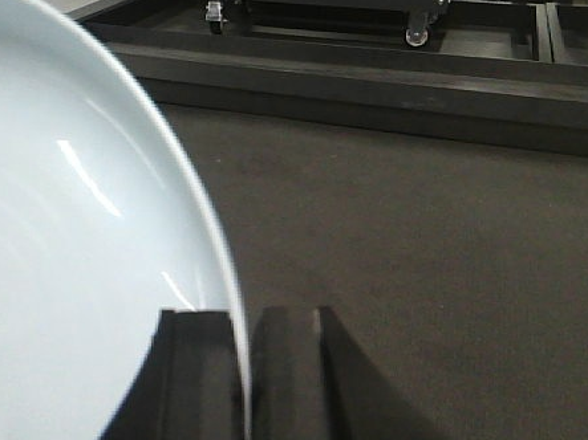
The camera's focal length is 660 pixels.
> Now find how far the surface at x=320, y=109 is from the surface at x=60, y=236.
892mm
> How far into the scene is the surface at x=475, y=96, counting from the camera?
940mm
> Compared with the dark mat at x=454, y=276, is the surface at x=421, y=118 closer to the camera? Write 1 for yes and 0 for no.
0
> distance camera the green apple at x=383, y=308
Not in frame
